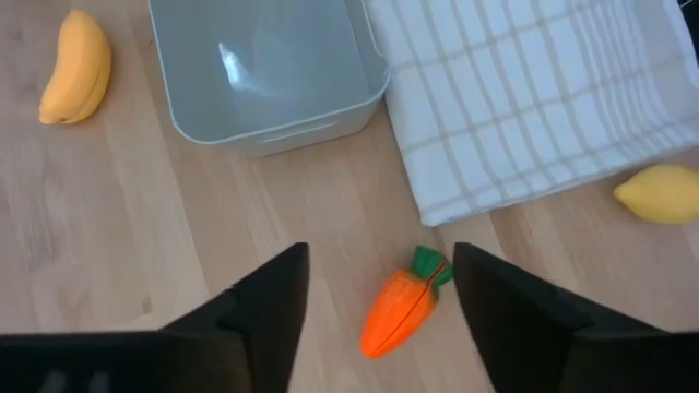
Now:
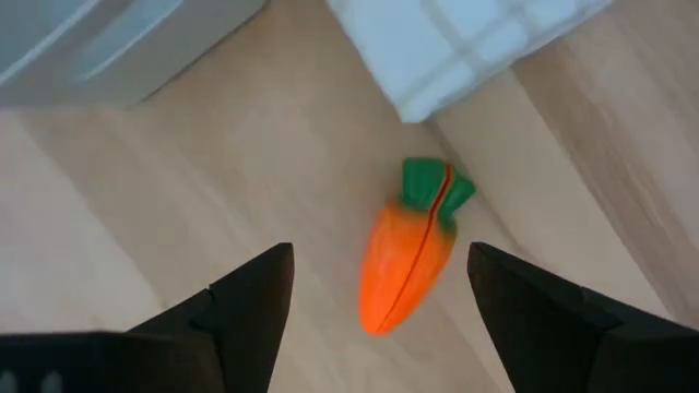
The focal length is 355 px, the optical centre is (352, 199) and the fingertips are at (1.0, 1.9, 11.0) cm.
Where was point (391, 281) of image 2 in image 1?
[391, 320]
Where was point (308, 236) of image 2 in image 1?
[338, 279]
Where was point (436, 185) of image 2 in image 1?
[436, 265]
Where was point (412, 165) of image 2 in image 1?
[423, 249]
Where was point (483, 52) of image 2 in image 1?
[478, 199]
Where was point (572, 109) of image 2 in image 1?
[518, 245]
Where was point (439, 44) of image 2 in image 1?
[455, 188]
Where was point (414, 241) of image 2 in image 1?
[414, 297]
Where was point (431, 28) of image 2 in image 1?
[453, 178]
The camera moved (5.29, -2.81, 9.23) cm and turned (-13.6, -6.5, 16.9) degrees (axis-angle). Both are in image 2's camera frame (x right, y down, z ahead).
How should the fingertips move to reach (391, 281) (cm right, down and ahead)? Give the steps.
Match in image 1: (391, 320)
Lens distortion: small
Without the rotation = (391, 320) rotated by (13.6, 6.5, -16.9) degrees = (450, 212)
Shift in y = 212 - 281 = -69 px
Pixels from centre = 212 - 199 = 13 px
Depth = (focal length * move down - pixels from centre * move ahead) / shift = (355 * (-2.81) - 13 * 9.23) / (-69) = (-997.55 - 119.99) / (-69) = -1117.54 / (-69) = 16.2 cm
Right of the camera = (x - centre x) * depth / focal length = (391 - 352) * 16.2 / 355 = 1.8 cm
Down from the camera = (y - centre y) * depth / focal length = (281 - 199) * 16.2 / 355 = 3.7 cm
From the fingertips = (right, down, depth) - fingertips = (1.8, 3.7, 16.2) - (1.0, 1.9, 11.0) = (0.8, 1.8, 5.2) cm
Between the fingers? no
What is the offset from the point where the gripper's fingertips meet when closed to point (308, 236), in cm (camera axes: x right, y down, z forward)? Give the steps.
Match in image 1: (338, 279)
Lens distortion: small
Without the rotation = (338, 279) rotated by (13.6, 6.5, -16.9) degrees = (389, 189)
Shift in x = 389 - 308 = 81 px
Pixels from centre = 389 - 352 = 37 px
Depth = (focal length * move right - pixels from centre * move ahead) / shift = (355 * 5.29 - 37 * 9.23) / 81 = (1877.95 - 341.51) / 81 = 1536.44 / 81 = 19.0 cm
Right of the camera = (x - centre x) * depth / focal length = (308 - 352) * 19.0 / 355 = -2.4 cm
Down from the camera = (y - centre y) * depth / focal length = (236 - 199) * 19.0 / 355 = 2.0 cm
From the fingertips = (right, down, depth) - fingertips = (-2.4, 2.0, 19.0) - (1.0, 1.9, 11.0) = (-3.4, 0.1, 8.0) cm
Between the fingers? no
